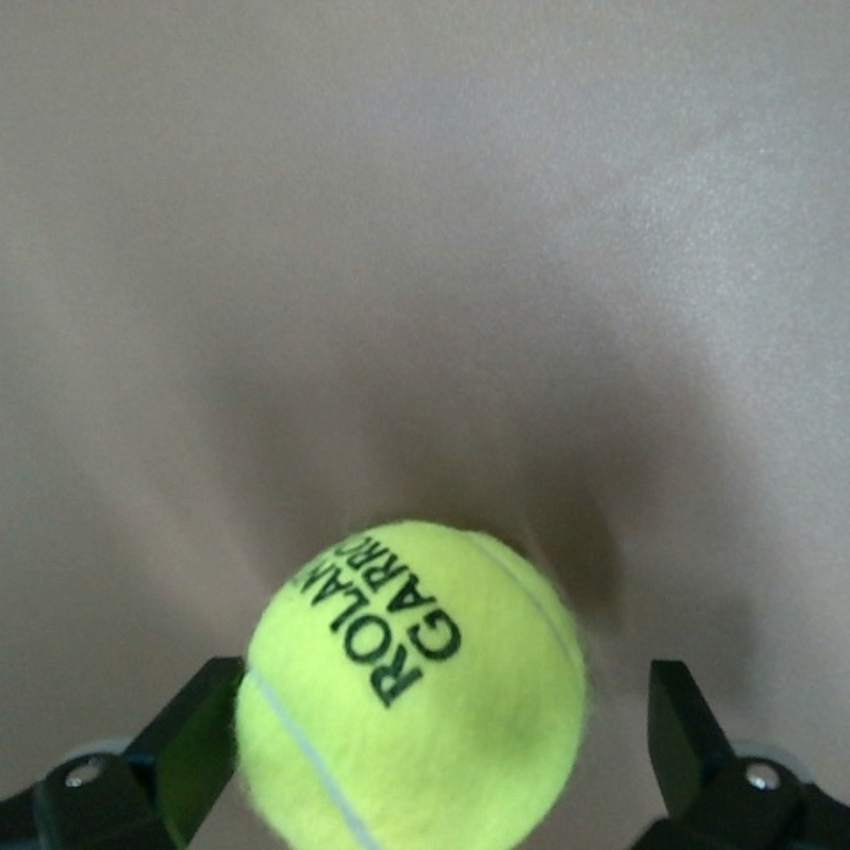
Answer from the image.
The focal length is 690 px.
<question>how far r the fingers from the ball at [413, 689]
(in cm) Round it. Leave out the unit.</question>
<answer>5</answer>
